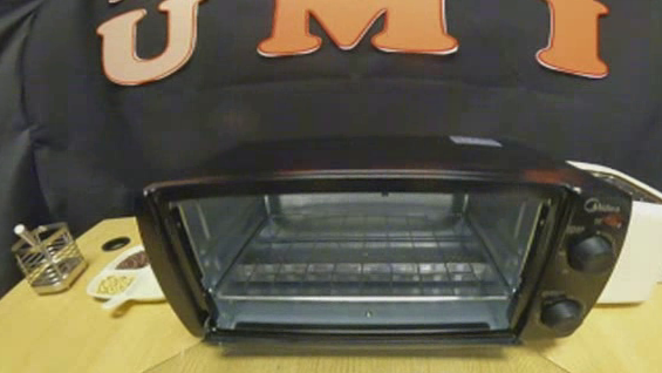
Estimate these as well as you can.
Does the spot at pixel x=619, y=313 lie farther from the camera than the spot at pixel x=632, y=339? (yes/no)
Yes.
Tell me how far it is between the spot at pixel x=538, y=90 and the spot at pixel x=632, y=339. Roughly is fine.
586mm.
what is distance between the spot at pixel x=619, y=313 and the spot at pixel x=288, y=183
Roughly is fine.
390mm.
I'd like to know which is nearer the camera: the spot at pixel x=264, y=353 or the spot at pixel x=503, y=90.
The spot at pixel x=264, y=353.
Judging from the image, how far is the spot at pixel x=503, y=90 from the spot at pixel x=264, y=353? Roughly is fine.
689mm.
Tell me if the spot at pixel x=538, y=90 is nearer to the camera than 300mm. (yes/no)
No.
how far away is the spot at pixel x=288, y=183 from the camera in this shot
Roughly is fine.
242mm.
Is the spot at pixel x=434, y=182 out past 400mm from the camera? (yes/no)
No.
